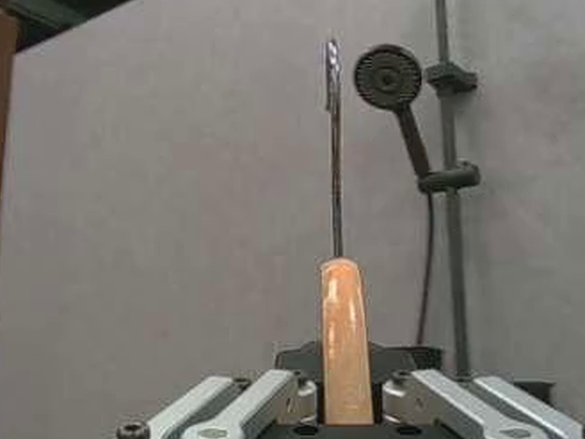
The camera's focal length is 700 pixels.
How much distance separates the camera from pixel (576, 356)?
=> The depth is 3.6 ft.
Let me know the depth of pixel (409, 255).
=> I'd say 4.3 ft.
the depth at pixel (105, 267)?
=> About 6.0 ft from the camera.
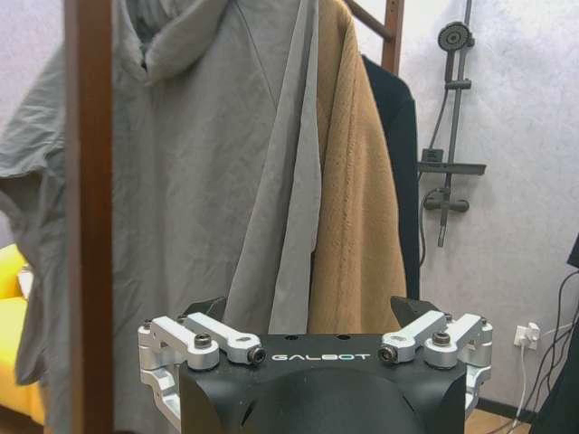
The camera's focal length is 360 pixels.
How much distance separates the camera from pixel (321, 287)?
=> The depth is 1.3 ft.
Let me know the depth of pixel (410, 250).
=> I'd say 2.1 ft.
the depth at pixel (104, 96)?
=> About 1.3 ft from the camera.
